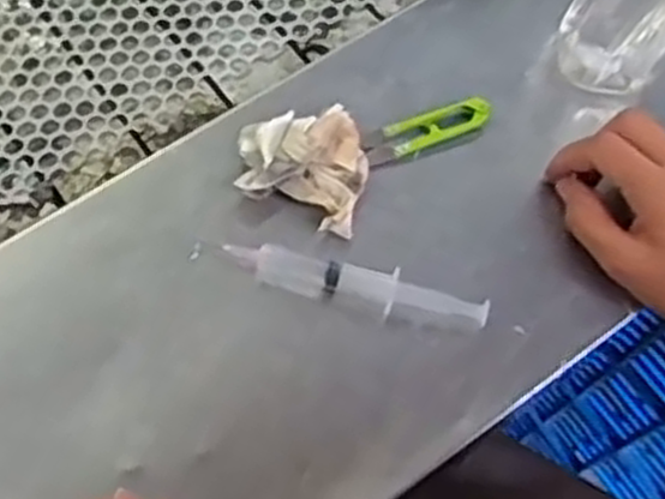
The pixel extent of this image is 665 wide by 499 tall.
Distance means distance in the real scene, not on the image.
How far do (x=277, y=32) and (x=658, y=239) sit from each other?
28.8 centimetres

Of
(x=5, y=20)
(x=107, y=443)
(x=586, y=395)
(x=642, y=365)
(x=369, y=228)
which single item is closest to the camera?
(x=107, y=443)

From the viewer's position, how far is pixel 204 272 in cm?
55.3

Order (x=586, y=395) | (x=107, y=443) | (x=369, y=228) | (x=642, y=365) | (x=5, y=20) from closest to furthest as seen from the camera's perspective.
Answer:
(x=107, y=443) < (x=369, y=228) < (x=5, y=20) < (x=642, y=365) < (x=586, y=395)

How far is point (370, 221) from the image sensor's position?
57.1cm

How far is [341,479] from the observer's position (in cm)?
51.9

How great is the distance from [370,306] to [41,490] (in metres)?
0.21

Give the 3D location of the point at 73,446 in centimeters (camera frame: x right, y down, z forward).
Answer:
(-13.7, 10.5, 50.1)

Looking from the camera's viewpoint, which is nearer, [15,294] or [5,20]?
[15,294]

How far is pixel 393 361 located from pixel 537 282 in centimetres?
10.0

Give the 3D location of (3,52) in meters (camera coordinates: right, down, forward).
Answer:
(-0.225, -0.135, 0.630)

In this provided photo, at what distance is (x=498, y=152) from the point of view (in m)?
0.61

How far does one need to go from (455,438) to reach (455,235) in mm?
123

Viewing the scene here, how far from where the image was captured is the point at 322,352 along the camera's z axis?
550mm

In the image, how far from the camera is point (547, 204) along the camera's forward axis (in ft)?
1.97

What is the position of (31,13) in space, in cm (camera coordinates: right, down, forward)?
(-21.0, -16.5, 64.6)

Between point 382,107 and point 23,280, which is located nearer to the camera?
point 23,280

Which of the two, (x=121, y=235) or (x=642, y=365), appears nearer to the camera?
(x=121, y=235)

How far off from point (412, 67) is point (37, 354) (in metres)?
0.29

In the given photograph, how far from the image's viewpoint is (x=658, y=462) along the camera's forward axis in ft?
2.90

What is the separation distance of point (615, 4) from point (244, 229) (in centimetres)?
25.3

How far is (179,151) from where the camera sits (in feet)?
1.89

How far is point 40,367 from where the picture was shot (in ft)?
1.67
